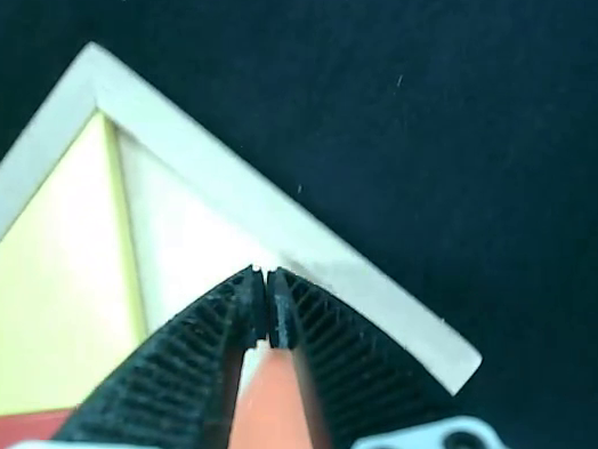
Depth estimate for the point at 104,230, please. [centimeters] approximately 12.9cm
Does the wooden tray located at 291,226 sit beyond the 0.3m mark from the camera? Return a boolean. false
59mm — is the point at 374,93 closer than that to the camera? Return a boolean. false
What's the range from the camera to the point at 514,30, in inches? approximately 5.0in
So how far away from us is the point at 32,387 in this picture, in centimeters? approximately 13.6cm
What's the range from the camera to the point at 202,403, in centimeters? approximately 8.8cm
